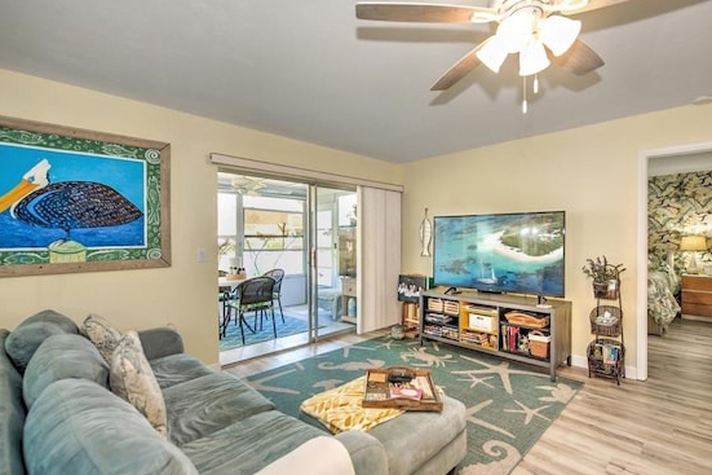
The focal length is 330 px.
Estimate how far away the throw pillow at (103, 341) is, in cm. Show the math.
Opposite edges: (90, 314), (110, 363)
True size ≈ 31.7 cm
Apparent size = √((110 − 90)² + (363 − 314)²) = 53 px
Depth = focal length × true size ÷ apparent size = 330 × 31.7 ÷ 53 = 197.4 cm
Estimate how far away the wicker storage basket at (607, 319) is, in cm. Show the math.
Opposite edges: (589, 320), (622, 320)
True size ≈ 30.8 cm
Apparent size = 622 − 589 = 33 px
Depth = focal length × true size ÷ apparent size = 330 × 30.8 ÷ 33 = 308.0 cm
